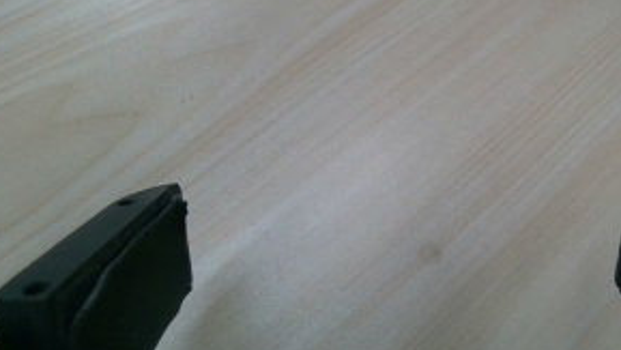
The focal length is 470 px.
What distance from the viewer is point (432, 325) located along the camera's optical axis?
11.8 centimetres

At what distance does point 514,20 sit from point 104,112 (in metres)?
0.140

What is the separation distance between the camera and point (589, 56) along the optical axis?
15.5 cm

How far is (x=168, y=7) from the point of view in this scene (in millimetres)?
160

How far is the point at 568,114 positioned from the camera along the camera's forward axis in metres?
0.145

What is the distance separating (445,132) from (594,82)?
0.059 m

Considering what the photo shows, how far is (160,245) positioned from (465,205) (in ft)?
0.283

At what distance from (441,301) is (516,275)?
23 mm

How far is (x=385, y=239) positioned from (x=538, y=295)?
0.044 m

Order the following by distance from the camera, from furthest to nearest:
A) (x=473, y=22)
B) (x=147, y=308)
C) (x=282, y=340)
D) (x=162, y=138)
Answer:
1. (x=473, y=22)
2. (x=162, y=138)
3. (x=282, y=340)
4. (x=147, y=308)

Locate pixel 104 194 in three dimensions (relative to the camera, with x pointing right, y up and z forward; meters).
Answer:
(-0.056, -0.005, 0.133)

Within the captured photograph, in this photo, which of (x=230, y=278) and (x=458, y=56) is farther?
(x=458, y=56)

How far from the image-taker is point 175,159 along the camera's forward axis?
5.39 inches

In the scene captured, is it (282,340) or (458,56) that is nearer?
(282,340)

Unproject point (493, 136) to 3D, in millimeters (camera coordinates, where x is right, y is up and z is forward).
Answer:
(57, 12, 141)

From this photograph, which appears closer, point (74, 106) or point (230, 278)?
point (230, 278)

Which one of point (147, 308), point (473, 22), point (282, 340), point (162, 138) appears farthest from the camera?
point (473, 22)

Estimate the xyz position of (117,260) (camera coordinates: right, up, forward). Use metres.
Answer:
(-0.028, -0.012, 0.070)

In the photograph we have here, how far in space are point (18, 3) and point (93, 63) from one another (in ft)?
0.118

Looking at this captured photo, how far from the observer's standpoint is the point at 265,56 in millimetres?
152

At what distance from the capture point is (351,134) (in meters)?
0.141

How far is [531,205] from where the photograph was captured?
5.19 inches

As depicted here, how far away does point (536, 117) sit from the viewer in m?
0.144
